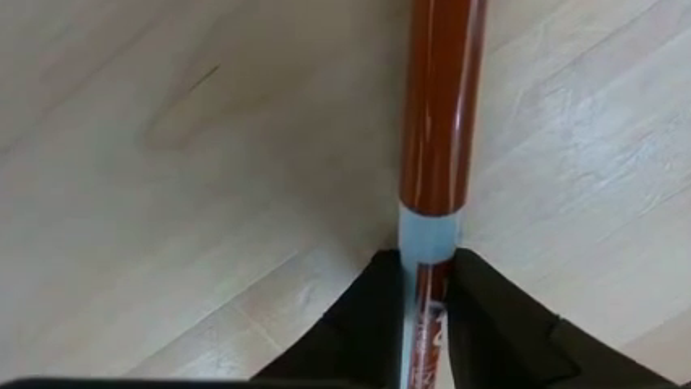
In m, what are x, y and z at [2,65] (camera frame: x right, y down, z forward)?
(-0.046, -0.017, 0.071)

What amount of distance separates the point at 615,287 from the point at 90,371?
0.11m

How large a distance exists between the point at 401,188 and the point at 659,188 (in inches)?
1.98

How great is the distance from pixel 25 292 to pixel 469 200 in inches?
3.12

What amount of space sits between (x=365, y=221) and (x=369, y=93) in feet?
0.08

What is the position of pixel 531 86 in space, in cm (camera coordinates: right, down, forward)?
(3.0, -1.7, 8.4)

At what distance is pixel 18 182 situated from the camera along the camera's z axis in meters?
0.08

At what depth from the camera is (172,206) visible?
0.09 meters

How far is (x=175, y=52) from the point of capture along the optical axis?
0.07 m

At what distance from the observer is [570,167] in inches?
3.66

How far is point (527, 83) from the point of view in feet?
0.27

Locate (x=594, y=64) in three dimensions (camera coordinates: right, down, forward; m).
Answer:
(0.040, -0.021, 0.082)

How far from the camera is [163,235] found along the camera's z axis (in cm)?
8.8

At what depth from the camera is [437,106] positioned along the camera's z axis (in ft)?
0.26

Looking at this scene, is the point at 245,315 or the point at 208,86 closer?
the point at 208,86

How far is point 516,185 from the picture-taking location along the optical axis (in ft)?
0.31

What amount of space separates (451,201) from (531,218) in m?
0.02

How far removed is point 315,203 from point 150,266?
1.19 inches

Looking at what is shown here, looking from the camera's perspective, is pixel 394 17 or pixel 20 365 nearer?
pixel 394 17

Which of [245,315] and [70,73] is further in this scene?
[245,315]

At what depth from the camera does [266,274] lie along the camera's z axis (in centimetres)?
9.6
